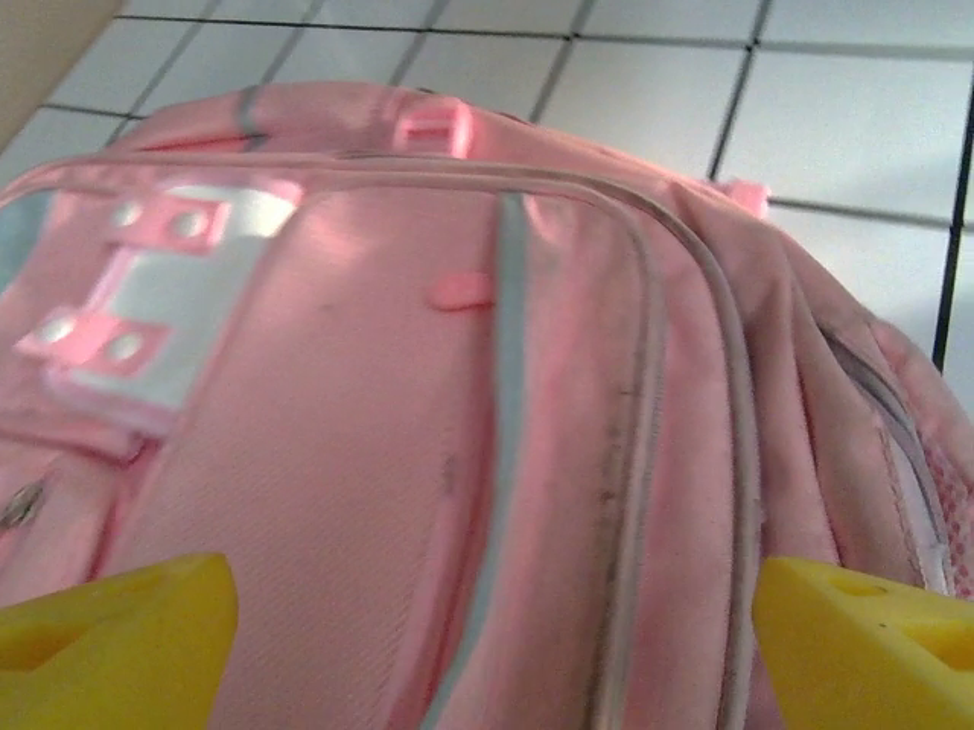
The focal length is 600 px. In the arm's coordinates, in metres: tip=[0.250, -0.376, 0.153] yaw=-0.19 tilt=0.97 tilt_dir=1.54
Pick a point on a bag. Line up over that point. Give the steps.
Bag: pixel (492, 394)
Going straight down, the gripper lands at: (545, 623)
Error right in the picture ≈ -0.012 m
Error up in the picture ≈ 0.060 m
Picture right, in the arm's axes = (cos(yaw), sin(yaw)) = (cos(-0.19), sin(-0.19)) = (0.982, -0.189)
Picture up, in the arm's axes = (-sin(yaw), cos(yaw)) = (0.189, 0.982)
Move = error right * picture right + error up * picture up = -0.012 * (0.982, -0.189) + 0.060 * (0.189, 0.982) = (0.000, 0.061) m
Target = tip + move = (0.250, -0.376) + (0.000, 0.061) = (0.250, -0.315) m
Distance to move = sqrt(0.000^2 + 0.061^2) = 0.061 m
Already lined up (within 0.02 m)? 0.061 >= 0.02, so no
